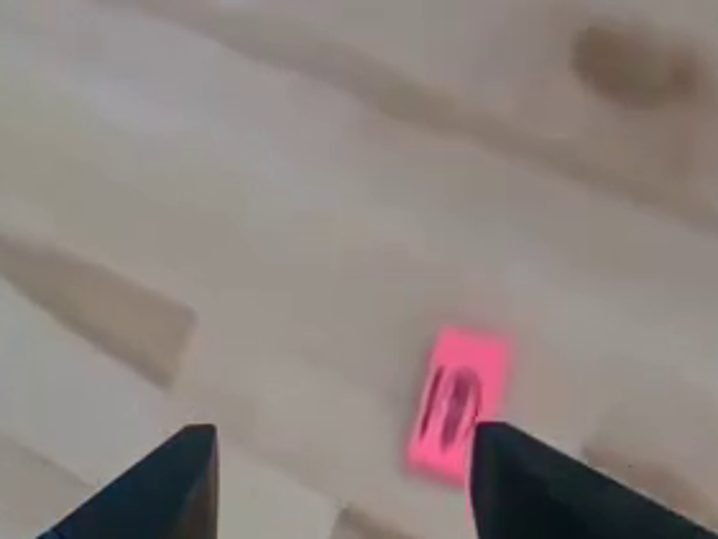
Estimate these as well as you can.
> Can you tell whether the pink eraser is broader than 10 millimetres? Answer yes or no.
yes
> what depth is the pink eraser at
In mm, please. A rough figure will do.
It's 248 millimetres away.
